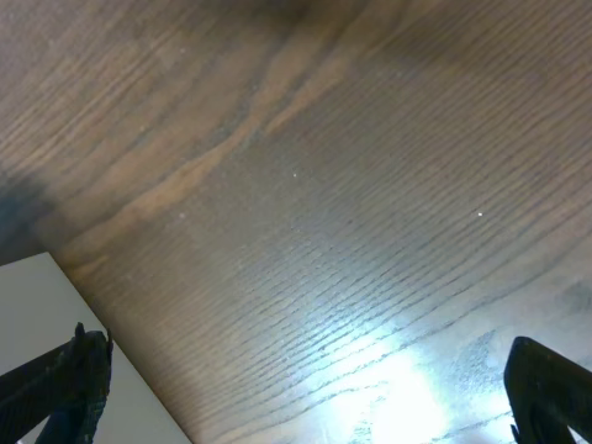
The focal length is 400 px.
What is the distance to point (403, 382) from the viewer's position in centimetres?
26.1

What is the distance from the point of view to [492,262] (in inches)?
9.33

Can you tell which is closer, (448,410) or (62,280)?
(448,410)

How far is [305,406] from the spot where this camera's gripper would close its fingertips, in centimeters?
20.4

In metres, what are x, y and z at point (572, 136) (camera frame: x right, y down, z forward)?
(0.155, -0.048, 0.217)

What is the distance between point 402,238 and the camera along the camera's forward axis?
244 mm

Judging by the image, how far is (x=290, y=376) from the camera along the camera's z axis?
0.27 meters

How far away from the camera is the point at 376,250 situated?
0.25 metres

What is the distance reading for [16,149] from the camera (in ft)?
0.92

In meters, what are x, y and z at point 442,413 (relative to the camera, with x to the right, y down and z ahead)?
(0.096, 0.126, 0.260)

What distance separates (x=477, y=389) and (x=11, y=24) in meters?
0.39

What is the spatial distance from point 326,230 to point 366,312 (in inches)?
2.35

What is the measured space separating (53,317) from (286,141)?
0.620 feet

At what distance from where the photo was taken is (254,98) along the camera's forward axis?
0.24 metres

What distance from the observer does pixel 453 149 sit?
0.754 ft

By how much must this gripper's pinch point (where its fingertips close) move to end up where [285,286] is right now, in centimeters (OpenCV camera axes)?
(-0.9, 0.8, 16.8)

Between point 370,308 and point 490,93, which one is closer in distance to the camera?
point 490,93

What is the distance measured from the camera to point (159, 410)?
0.29 meters

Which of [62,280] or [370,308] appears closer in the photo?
[370,308]

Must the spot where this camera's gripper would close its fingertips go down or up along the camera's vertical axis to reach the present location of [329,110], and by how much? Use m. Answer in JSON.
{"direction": "up", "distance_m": 0.101}

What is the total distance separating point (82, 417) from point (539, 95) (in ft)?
0.82

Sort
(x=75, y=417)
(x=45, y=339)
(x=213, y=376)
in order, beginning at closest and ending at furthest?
1. (x=75, y=417)
2. (x=45, y=339)
3. (x=213, y=376)

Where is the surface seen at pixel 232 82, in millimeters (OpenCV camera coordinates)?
(-39, -86, 246)

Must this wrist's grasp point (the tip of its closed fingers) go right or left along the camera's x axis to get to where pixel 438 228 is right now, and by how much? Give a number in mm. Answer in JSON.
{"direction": "right", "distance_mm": 84}

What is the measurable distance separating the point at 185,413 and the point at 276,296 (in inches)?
4.62

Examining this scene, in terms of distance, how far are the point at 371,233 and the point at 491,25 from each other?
134 mm

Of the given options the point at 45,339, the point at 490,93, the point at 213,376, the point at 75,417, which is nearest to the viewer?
the point at 75,417
